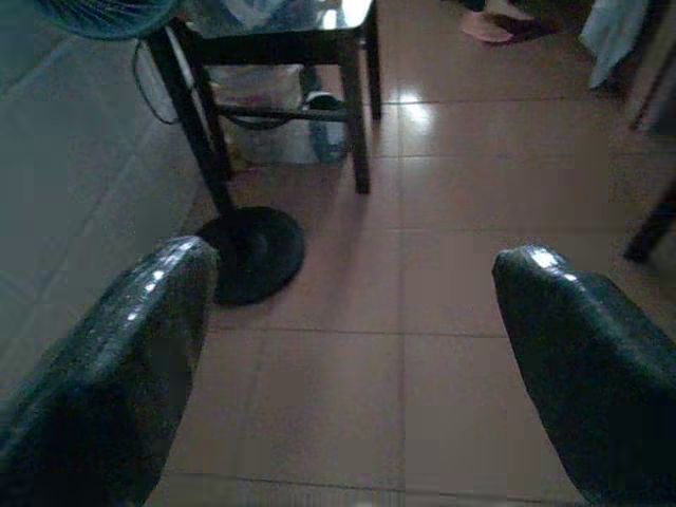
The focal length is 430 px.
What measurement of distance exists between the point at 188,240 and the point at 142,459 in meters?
0.045

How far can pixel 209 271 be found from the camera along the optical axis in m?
0.092

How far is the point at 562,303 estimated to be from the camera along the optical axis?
7.4 cm

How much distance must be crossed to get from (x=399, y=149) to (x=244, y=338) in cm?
65.3

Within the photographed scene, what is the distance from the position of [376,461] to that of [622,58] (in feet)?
4.022

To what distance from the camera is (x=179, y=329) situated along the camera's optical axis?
7.8cm

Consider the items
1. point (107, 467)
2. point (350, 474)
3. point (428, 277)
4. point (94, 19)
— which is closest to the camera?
point (107, 467)

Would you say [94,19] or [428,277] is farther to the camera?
[428,277]

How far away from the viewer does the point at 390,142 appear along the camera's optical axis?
1199 mm

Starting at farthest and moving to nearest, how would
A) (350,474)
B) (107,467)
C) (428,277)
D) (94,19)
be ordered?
(428,277), (350,474), (94,19), (107,467)

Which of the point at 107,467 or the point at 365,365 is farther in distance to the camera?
the point at 365,365

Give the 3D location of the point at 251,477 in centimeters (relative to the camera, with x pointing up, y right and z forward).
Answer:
(-39.4, -14.8, 73.0)

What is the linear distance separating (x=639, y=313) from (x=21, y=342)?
761mm

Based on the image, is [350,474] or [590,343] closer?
[590,343]

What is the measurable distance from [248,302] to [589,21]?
1156 mm

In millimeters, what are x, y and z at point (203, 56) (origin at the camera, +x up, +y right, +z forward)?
(398, -280, 886)

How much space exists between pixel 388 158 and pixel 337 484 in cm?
78.5

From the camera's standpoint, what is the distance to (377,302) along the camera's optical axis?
0.887 meters

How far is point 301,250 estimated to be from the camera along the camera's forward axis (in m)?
0.951

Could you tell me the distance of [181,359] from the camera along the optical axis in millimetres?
78

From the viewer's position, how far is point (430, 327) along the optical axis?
0.847 meters

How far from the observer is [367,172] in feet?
3.380

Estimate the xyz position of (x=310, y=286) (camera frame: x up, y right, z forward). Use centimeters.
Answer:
(-8.3, -6.1, 92.6)
